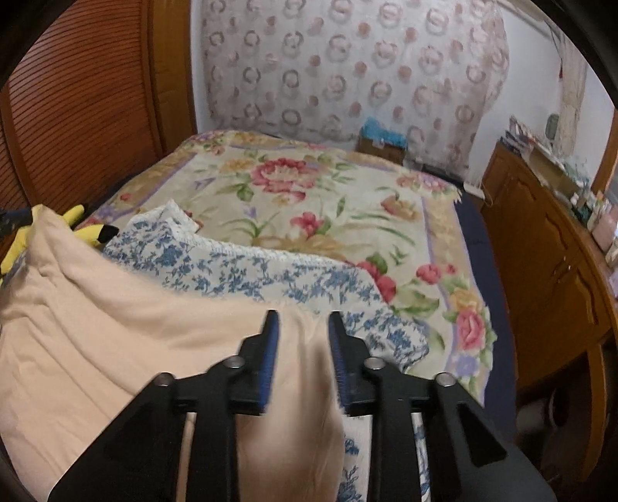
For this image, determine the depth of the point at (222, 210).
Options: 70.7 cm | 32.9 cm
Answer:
70.7 cm
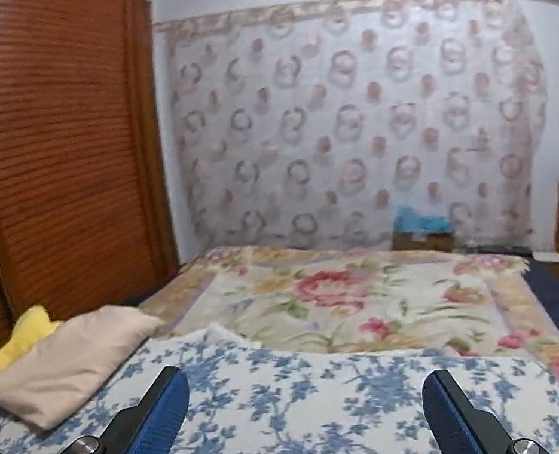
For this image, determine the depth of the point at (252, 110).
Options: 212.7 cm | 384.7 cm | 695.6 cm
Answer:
212.7 cm
